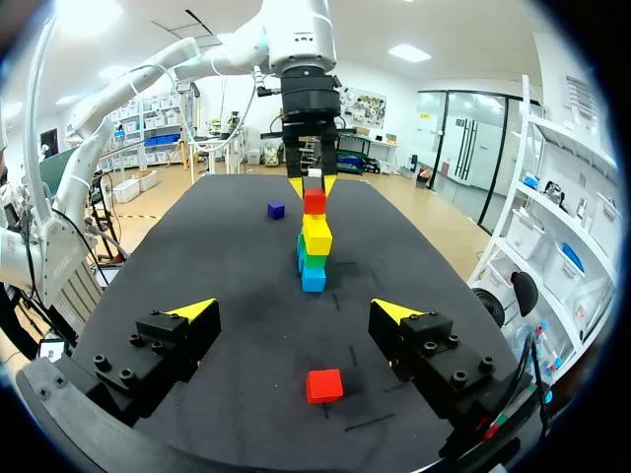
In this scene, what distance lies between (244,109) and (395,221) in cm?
406.4

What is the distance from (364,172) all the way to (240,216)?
399.1cm

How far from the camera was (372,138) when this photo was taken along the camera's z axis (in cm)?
413.6

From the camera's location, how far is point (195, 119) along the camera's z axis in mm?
3397

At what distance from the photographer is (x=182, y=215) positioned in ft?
1.520

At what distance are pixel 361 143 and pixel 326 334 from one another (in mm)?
4467

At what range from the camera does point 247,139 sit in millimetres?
3869

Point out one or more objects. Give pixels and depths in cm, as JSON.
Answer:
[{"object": "loose red cube", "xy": [324, 385], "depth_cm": 15.3}]

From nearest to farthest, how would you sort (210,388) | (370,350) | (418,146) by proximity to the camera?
(210,388)
(370,350)
(418,146)

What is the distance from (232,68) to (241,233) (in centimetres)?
31.9

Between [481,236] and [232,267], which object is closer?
[232,267]

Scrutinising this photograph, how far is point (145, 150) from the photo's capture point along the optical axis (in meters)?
3.439

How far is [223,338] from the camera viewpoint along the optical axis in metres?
0.214

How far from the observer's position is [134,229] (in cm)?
161.8

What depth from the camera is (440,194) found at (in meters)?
3.595

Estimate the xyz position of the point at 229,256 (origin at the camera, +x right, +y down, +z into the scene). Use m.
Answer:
(-0.130, 0.048, 0.353)

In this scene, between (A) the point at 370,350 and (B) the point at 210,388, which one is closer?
(B) the point at 210,388

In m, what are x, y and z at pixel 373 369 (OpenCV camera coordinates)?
(0.083, 0.163, 0.194)
